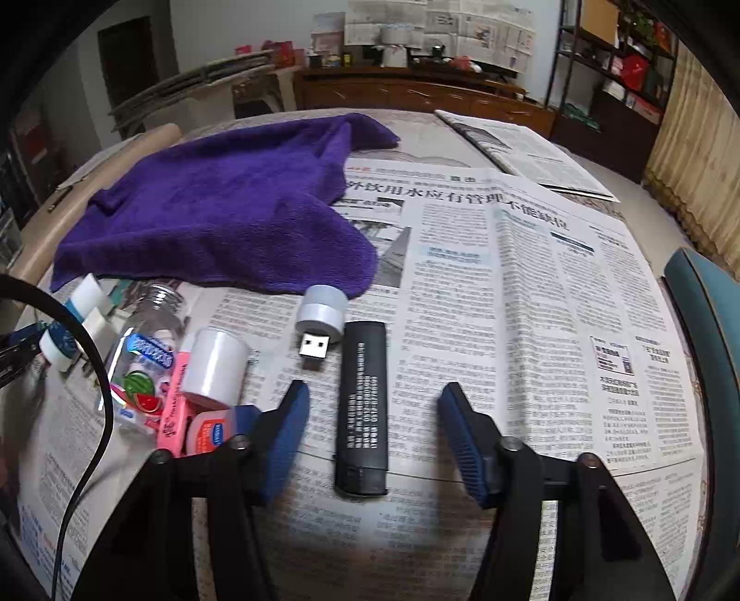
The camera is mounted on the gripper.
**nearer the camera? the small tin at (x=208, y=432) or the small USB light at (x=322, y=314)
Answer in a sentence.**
It looks like the small tin is nearer.

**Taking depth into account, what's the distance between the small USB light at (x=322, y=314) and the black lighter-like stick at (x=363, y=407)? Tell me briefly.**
4.4 centimetres

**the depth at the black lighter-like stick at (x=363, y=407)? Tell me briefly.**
About 11.1 centimetres.

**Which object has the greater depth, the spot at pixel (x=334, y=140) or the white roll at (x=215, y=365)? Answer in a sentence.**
The spot at pixel (x=334, y=140) is further.

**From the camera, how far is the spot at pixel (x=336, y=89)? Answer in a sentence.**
I'd say 149.9 centimetres.

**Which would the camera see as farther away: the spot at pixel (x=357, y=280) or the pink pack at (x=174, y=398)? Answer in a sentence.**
My answer is the spot at pixel (x=357, y=280).

